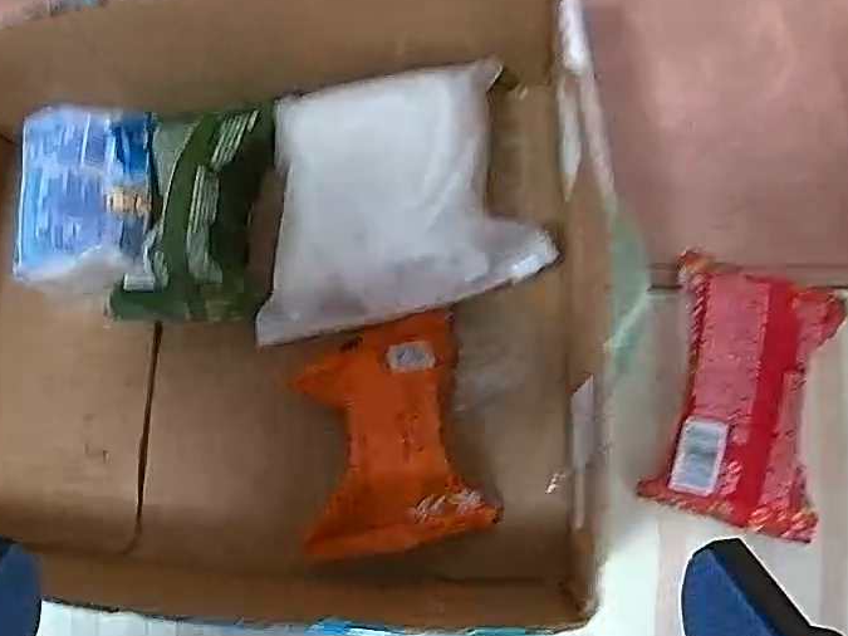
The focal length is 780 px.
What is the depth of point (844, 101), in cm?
34.9
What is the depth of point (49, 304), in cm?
41.0
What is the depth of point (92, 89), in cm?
39.0
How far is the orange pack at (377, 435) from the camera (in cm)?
33.7
